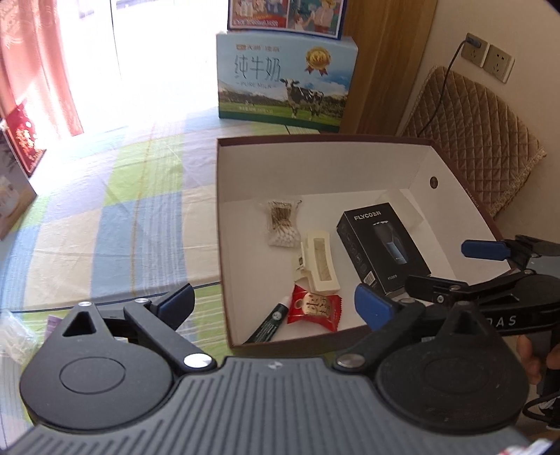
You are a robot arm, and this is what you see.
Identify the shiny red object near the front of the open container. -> It is a small, shiny red packet.
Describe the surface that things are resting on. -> Things are resting on a table covered with a pastel checked cloth.
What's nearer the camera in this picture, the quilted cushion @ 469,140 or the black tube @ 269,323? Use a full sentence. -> Of the quilted cushion @ 469,140 and the black tube @ 269,323, the one in front from the camera's view is the black tube.
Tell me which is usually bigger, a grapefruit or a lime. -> A grapefruit is usually bigger than a lime.
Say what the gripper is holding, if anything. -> Nothing
